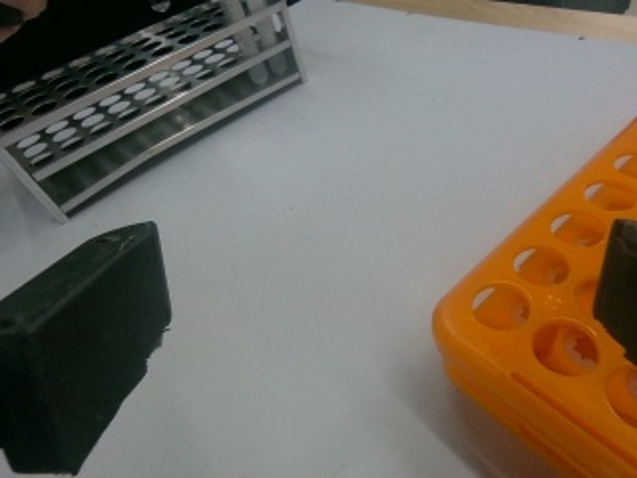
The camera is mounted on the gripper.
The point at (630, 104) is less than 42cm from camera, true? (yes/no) Yes
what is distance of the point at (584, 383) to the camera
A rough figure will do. 11cm
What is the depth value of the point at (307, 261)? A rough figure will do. 24cm
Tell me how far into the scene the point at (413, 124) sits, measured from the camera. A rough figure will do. 32cm
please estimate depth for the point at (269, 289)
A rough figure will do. 24cm
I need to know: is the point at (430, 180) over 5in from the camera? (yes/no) Yes
